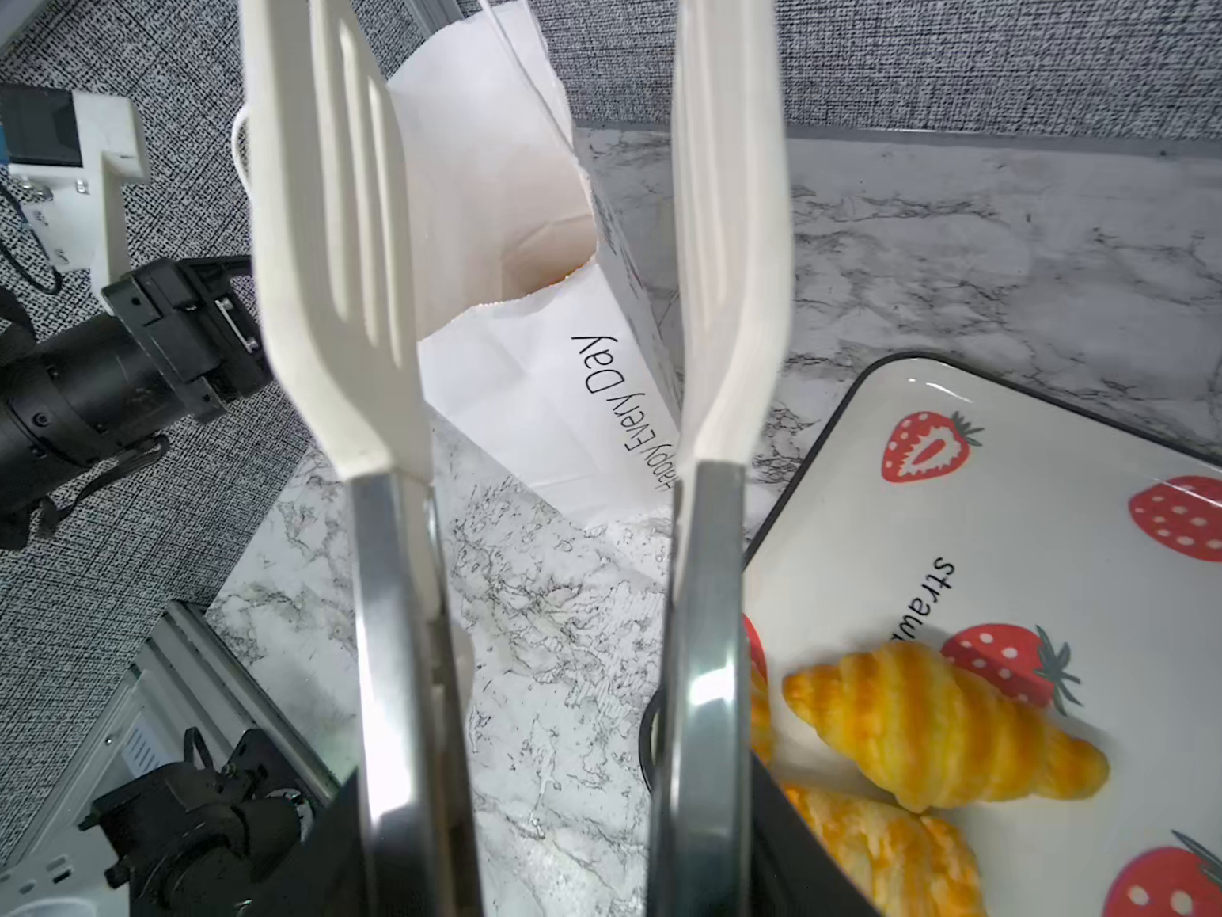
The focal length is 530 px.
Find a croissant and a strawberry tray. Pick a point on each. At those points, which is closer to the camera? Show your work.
Croissant: at (938, 736), depth ~ 28.0 cm
Strawberry tray: at (1128, 578), depth ~ 31.3 cm
Comparison: 28.0 < 31.3
Answer: croissant
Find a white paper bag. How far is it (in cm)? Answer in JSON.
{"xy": [542, 354], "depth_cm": 26.0}
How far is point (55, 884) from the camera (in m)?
0.305
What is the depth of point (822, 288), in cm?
46.8
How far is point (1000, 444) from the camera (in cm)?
36.4
